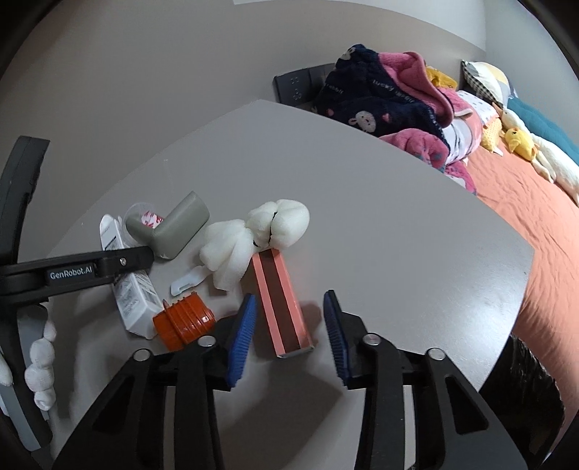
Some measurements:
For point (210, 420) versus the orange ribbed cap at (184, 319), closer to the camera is point (210, 420).
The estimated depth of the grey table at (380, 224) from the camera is 16.0 centimetres.
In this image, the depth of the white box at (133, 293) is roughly 12.5 centimetres.
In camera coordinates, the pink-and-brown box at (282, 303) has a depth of 11.8 centimetres.
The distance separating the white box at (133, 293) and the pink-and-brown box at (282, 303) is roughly 10.6 centimetres.
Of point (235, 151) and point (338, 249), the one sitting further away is point (235, 151).
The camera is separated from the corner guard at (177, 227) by 15.9 centimetres.
